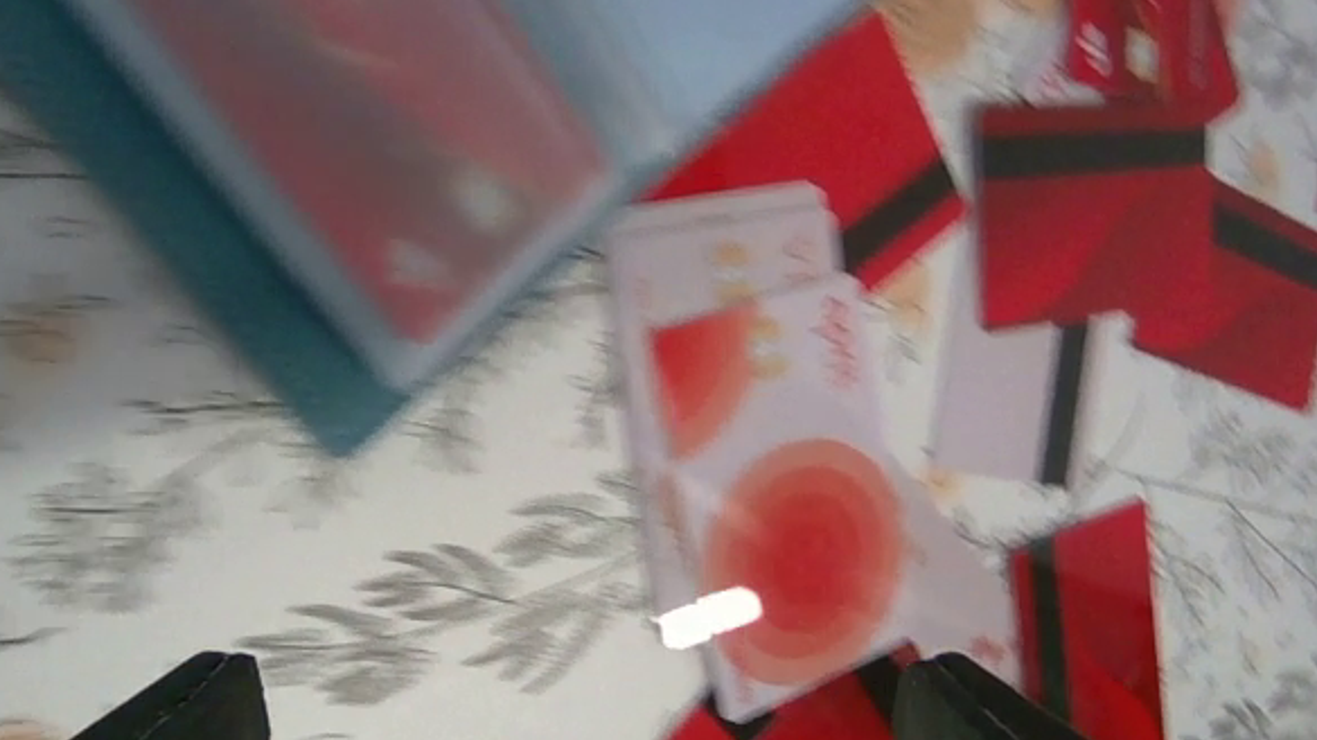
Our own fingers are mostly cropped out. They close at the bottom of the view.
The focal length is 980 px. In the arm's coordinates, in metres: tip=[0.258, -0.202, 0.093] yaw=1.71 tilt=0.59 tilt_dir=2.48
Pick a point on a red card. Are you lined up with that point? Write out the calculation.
Red card: pixel (1236, 335)
Spot straight below the gripper: (374, 533)
Offset right in the image ≈ 0.247 m
Offset up in the image ≈ 0.031 m
Image right, in the arm's axes = (cos(yaw), sin(yaw)) = (cos(1.71), sin(1.71)) = (-0.139, 0.990)
Image up, in the arm's axes = (-sin(yaw), cos(yaw)) = (-0.990, -0.139)
Move = offset right * image right + offset up * image up = 0.247 * (-0.139, 0.990) + 0.031 * (-0.990, -0.139) = (-0.065, 0.240) m
New position = tip + move = (0.258, -0.202) + (-0.065, 0.240) = (0.193, 0.038) m
Distance to move = sqrt((-0.065)^2 + 0.240^2) = 0.249 m
Lined up (within 0.02 m)? 0.249 >= 0.02, so no
